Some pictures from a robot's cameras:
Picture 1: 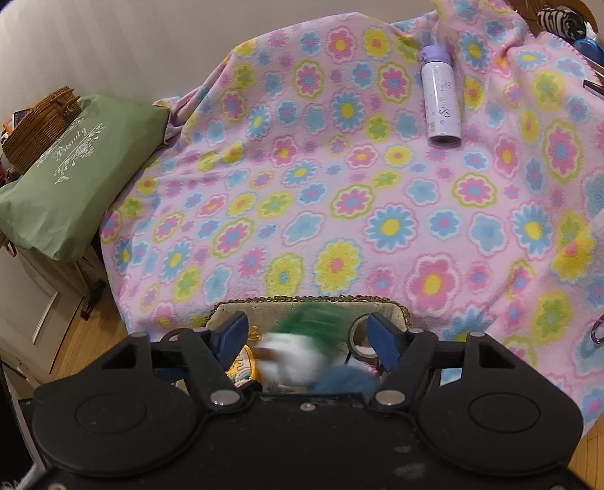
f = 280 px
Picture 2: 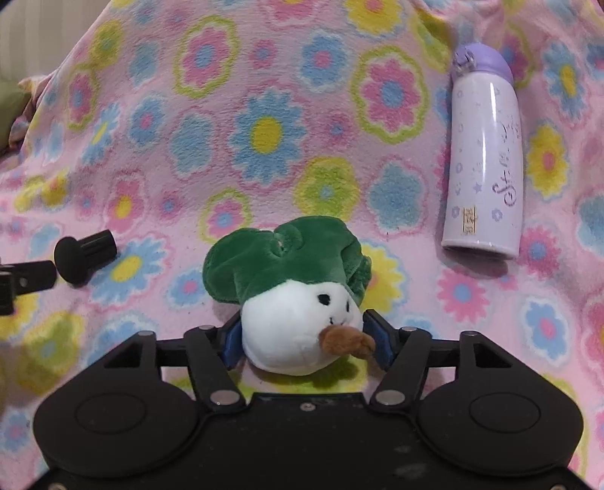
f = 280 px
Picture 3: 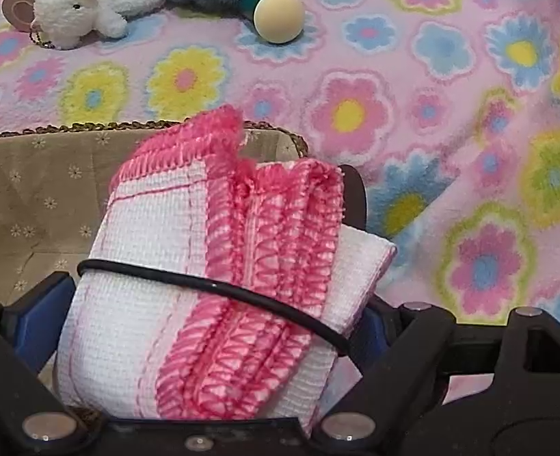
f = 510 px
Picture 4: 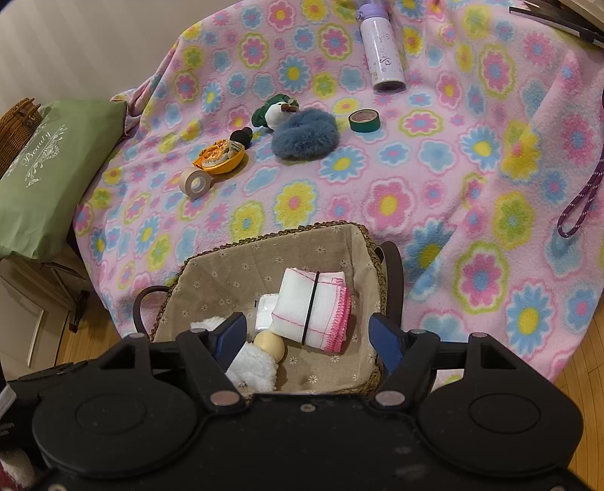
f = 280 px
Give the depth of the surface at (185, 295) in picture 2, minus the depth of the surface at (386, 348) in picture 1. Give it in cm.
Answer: 6.2 centimeters
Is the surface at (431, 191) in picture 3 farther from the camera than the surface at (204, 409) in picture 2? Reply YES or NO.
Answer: YES
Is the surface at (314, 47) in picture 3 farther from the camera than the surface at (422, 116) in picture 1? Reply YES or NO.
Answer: NO
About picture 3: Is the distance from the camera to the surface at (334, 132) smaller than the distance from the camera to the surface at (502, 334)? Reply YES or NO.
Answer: NO
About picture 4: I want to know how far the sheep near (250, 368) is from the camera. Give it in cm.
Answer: 25.2 centimeters
